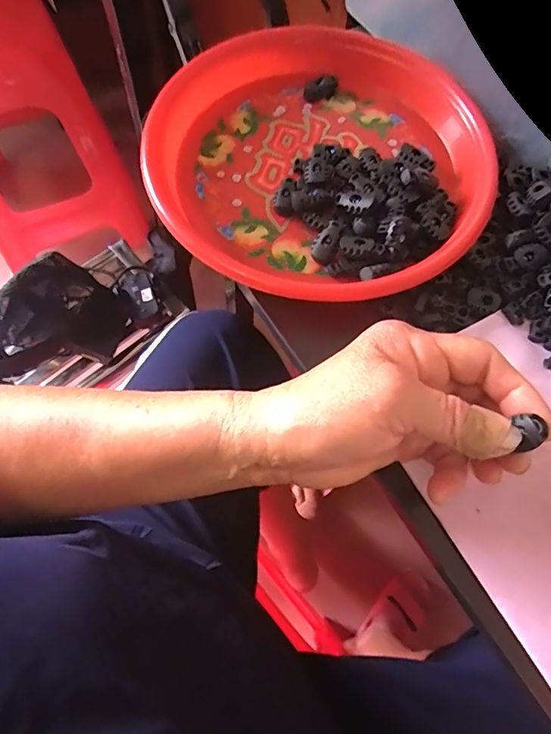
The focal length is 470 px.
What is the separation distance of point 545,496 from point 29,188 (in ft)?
5.007

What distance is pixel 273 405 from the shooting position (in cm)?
23.1

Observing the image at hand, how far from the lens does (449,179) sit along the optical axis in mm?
352

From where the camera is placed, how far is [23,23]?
34.34 inches

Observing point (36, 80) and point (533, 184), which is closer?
point (533, 184)

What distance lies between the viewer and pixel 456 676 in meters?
0.378

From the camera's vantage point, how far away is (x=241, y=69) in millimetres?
363

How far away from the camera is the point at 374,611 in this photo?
86.2cm

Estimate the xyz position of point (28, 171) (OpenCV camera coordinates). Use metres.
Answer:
(-0.692, -0.548, 1.324)

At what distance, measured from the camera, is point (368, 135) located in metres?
0.365

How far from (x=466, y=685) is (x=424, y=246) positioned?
1.102 ft

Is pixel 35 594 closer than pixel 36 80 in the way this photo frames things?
Yes

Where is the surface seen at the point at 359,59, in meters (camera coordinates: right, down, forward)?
(0.066, -0.240, 0.369)

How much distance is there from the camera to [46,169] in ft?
4.364

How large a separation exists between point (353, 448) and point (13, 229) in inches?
46.03

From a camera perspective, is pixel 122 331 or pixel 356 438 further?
pixel 122 331

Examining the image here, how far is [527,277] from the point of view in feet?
1.013

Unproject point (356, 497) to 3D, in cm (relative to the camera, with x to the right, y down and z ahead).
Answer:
(14.8, 24.0, 86.9)

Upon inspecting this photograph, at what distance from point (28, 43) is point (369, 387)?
1.044 metres

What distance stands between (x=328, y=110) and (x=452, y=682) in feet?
1.516

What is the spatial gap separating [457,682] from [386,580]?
514 mm

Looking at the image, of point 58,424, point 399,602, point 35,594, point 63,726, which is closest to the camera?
point 63,726

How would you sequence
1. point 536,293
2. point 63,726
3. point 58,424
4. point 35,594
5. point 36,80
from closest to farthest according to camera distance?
point 63,726, point 35,594, point 58,424, point 536,293, point 36,80
